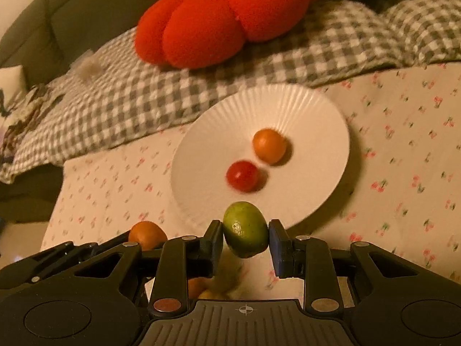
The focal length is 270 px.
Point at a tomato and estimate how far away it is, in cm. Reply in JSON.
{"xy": [243, 176], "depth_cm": 29.7}
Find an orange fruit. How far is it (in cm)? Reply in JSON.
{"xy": [270, 146], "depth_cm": 30.3}
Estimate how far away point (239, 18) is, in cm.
34.6
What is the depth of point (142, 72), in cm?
48.2
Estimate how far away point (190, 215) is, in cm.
28.1
